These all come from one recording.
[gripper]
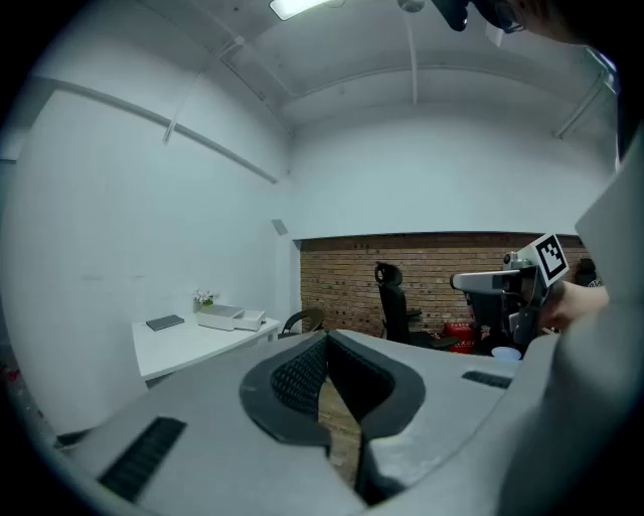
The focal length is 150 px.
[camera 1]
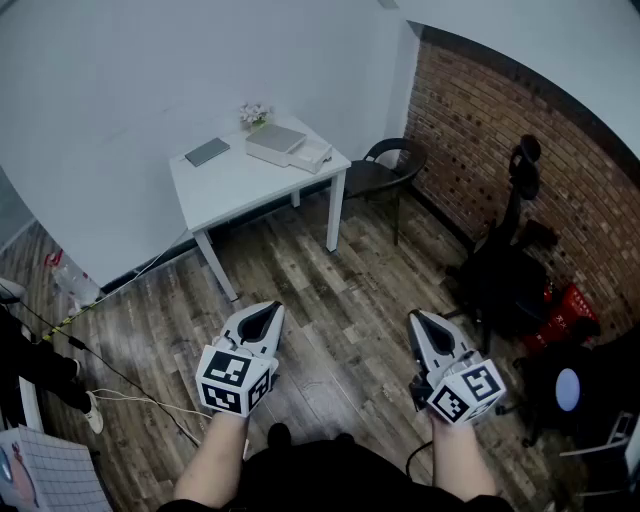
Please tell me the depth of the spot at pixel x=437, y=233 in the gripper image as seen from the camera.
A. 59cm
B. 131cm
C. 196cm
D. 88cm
B
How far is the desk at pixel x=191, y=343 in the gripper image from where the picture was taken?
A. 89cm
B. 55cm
B
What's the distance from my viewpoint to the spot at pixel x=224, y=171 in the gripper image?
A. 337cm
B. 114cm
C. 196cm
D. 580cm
B
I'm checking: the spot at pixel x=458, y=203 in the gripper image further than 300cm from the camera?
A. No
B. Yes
A
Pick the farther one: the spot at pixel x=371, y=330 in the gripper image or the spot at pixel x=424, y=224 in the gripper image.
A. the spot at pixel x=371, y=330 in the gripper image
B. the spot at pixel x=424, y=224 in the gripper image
A
